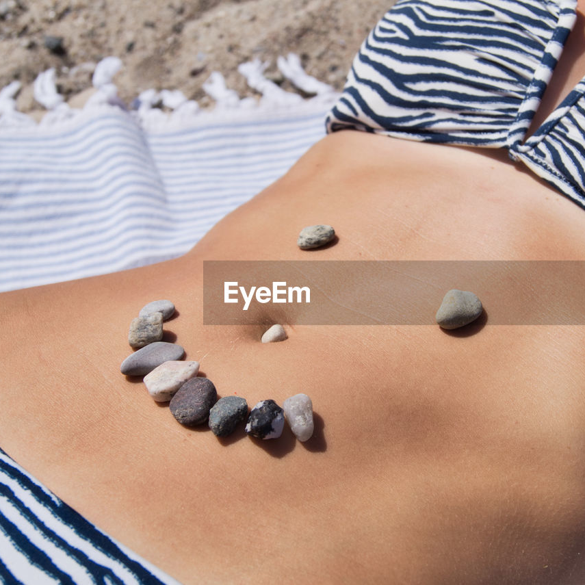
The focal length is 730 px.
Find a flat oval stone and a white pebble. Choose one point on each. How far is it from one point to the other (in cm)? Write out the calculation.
Flat oval stone: pixel (150, 358), depth ≈ 35.8 cm
White pebble: pixel (169, 378), depth ≈ 34.7 cm
Difference in the image plane ≈ 1.4 cm
Depth difference = 35.8 - 34.7 = 1.1 cm
Distance = sqrt(difference in the image plane^2 + depth difference^2) = sqrt(1.4^2 + 1.1^2) = 1.8 cm
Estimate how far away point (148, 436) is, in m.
0.337
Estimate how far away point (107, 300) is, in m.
0.399
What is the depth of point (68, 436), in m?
0.334
